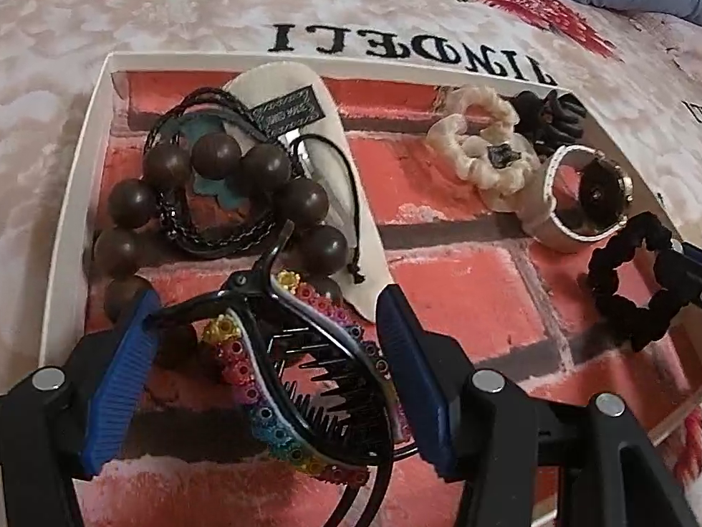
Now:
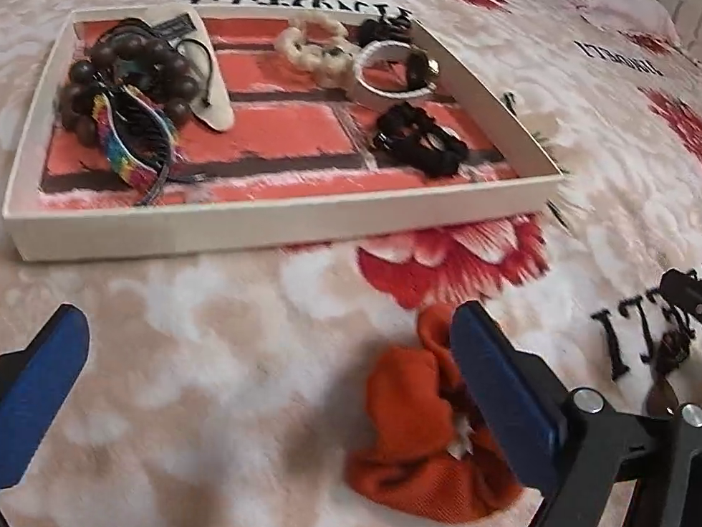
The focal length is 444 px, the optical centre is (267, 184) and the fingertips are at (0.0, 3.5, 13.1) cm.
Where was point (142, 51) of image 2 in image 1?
[239, 166]
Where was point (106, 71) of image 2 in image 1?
[176, 201]
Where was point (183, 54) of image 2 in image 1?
[309, 169]
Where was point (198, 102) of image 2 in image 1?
[342, 270]
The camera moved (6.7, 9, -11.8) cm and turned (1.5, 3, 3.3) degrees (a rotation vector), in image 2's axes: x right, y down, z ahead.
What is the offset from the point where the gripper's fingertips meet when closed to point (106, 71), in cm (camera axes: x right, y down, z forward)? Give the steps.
Same point in image 1: (176, 201)
Lens distortion: small
Corrected for the turn = (176, 201) rotated by (-1.5, -3, -3.3) degrees = (153, 219)
Shift in y = 219 - 71 = 148 px
Pixels from centre = 219 - 184 = 35 px
Depth = (focal length * move down - pixels from centre * move ahead) / shift = (444 * 9 - 35 * (-11.8)) / 148 = (3996 - (-413)) / 148 = 4409 / 148 = 29.8 cm
Right of the camera: about -11.6 cm
Down from the camera: about -8.1 cm
Offset = (right, down, depth) - fingertips = (-11.6, -8.1, 29.8) - (0.0, 3.5, 13.1) = (-11.6, -11.6, 16.7) cm
Is that point where the fingertips would close? no
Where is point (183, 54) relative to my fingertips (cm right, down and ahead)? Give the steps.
Same point in image 1: (309, 169)
Lens distortion: small
Corrected for the turn = (309, 169) rotated by (-1.5, -3, -3.3) degrees = (285, 179)
Shift in y = 179 - 54 = 125 px
Pixels from centre = 179 - 184 = -5 px
Depth = (focal length * move down - pixels from centre * move ahead) / shift = (444 * 9 - (-5) * (-11.8)) / 125 = (3996 - 59) / 125 = 3937 / 125 = 31.5 cm
Right of the camera: about -6.2 cm
Down from the camera: about -9.6 cm
Offset = (right, down, depth) - fingertips = (-6.2, -9.6, 31.5) - (0.0, 3.5, 13.1) = (-6.2, -13.1, 18.4) cm
Is that point where the fingertips would close? no
